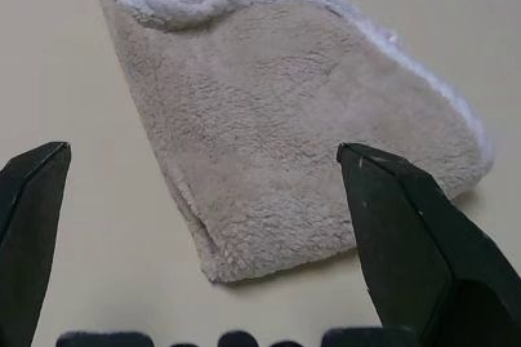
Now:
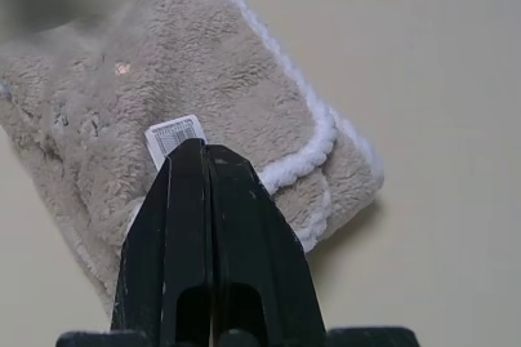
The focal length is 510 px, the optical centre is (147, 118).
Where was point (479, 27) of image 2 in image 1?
out of view
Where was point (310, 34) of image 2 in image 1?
out of view
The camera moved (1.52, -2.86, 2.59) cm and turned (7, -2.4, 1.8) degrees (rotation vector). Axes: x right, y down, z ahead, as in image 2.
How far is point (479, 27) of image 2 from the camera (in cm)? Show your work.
Match in image 1: out of view, so can't triangulate
Estimated depth ≈ 36.9 cm
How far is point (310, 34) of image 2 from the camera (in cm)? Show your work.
Match in image 1: out of view, so can't triangulate
Estimated depth ≈ 34.2 cm
